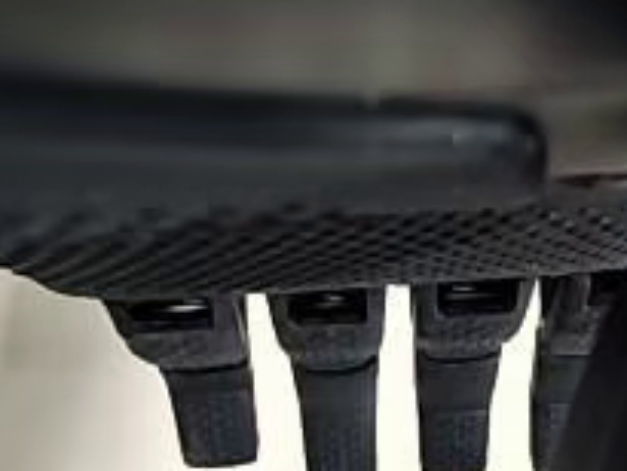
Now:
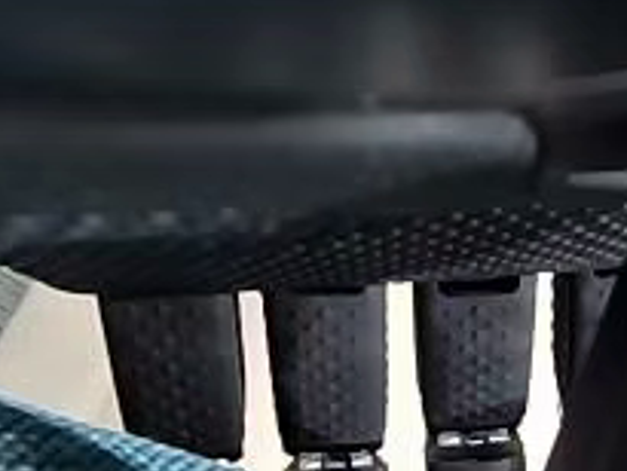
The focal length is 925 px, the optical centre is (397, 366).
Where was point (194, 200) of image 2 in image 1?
on the gripper
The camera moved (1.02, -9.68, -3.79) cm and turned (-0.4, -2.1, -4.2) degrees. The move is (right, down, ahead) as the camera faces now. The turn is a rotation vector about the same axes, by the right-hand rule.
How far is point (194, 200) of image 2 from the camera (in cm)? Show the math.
Match in image 1: it moves with the camera, so can't triangulate
Depth ≈ 6.8 cm
